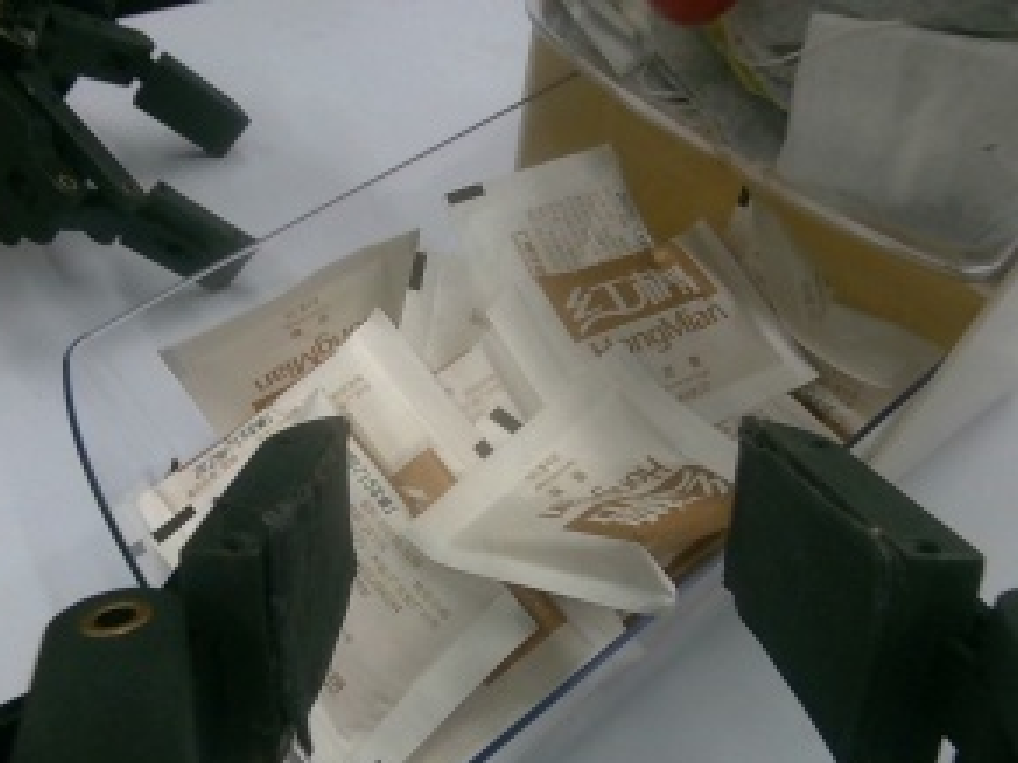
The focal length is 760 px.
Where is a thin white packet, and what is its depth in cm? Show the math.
Location: (253, 355)
Opposite edges: (190, 393), (407, 280)
Apparent size = sqrt((407 - 190)^2 + (393 - 280)^2) = 245 px
Actual size ≈ 6.0 cm
Depth = focal length * actual size / apparent size = 760 * 6.0 / 245 = 18.6 cm
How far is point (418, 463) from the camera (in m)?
0.15
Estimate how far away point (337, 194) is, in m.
0.31
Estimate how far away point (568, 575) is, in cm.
12.4
